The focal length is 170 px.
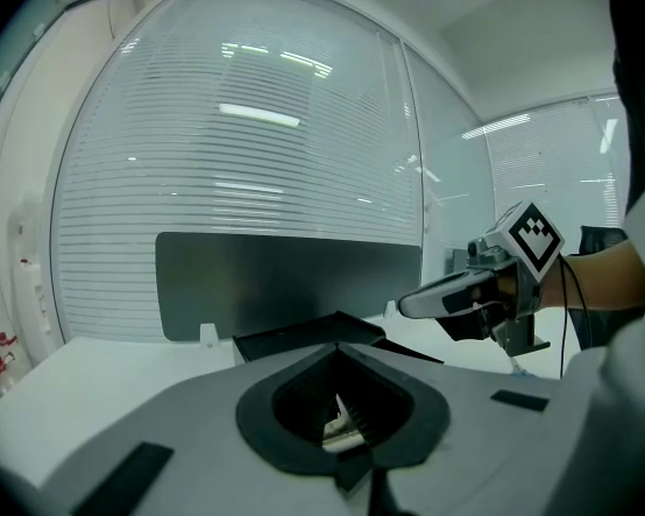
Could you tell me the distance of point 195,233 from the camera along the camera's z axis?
32.2cm

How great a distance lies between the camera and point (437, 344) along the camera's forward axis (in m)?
0.372

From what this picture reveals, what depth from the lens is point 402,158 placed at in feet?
2.009

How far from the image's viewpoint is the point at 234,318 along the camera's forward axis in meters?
0.366

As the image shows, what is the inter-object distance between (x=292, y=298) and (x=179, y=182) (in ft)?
1.267

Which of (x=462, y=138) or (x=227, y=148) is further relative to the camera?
(x=462, y=138)

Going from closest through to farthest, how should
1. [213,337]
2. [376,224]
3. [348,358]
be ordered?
[348,358]
[213,337]
[376,224]

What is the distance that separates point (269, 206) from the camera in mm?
424

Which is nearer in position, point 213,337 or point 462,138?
point 213,337

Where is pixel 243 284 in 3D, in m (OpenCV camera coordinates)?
(-0.175, 0.059, 0.372)

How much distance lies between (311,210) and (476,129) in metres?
1.900

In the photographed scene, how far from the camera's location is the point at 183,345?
12.50 inches

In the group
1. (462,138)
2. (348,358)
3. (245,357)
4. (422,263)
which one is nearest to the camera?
(348,358)

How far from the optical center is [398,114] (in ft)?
1.975

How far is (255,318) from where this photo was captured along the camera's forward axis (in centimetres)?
38.7

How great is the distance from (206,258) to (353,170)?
0.478m

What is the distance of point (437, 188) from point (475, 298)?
0.801 m

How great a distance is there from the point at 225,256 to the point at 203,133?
316 mm

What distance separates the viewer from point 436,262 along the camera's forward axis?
73.1 cm

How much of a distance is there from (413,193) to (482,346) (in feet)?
1.950

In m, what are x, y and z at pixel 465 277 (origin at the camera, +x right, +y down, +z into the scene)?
(0.151, 0.021, 0.154)

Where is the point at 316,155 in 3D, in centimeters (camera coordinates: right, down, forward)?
(-2.1, -29.8, 46.8)

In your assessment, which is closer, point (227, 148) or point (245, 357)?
point (245, 357)
